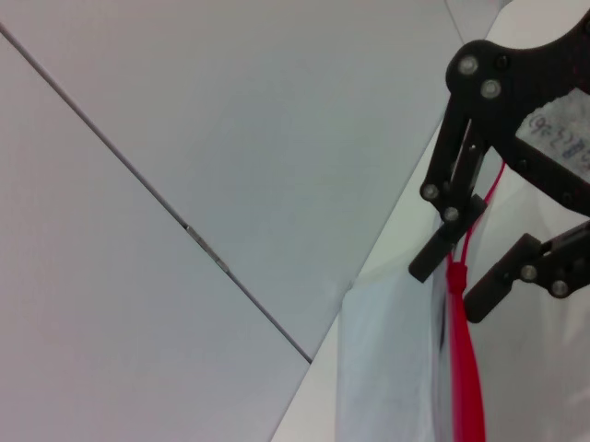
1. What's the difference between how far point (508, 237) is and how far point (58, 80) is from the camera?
5.0 inches
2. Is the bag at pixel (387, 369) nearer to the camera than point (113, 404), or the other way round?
Point (113, 404)
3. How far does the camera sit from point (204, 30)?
14.9 inches
